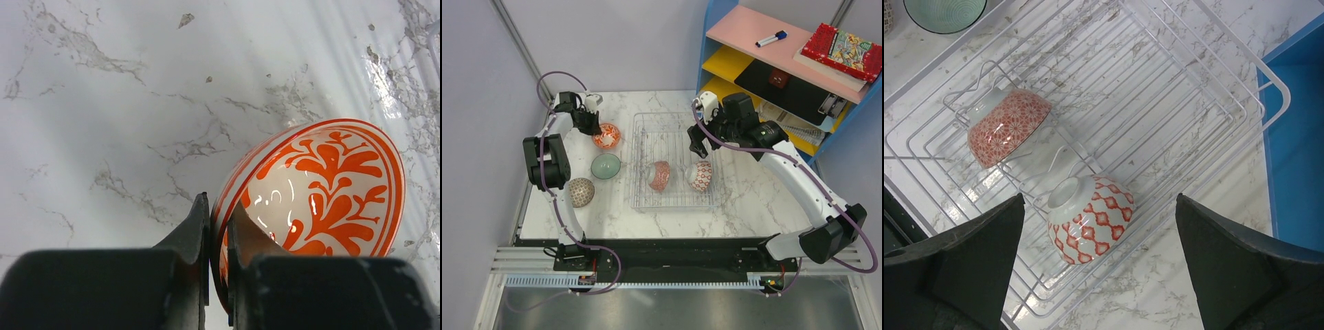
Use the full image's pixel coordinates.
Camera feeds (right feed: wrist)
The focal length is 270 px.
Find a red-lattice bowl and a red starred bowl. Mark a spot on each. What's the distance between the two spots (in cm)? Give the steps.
Red-lattice bowl: at (1090, 219), depth ≈ 27.9 cm
Red starred bowl: at (1007, 127), depth ≈ 28.2 cm
Offset in the image plane ≈ 13.0 cm
Depth offset = 28.2 − 27.9 = 0.3 cm
Distance = √(offset in the image plane² + depth offset²) = √(13.0² + 0.3²) = 13.0 cm
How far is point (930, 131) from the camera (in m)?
0.406
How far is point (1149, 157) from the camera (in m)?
0.409
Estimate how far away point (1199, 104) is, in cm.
41.5
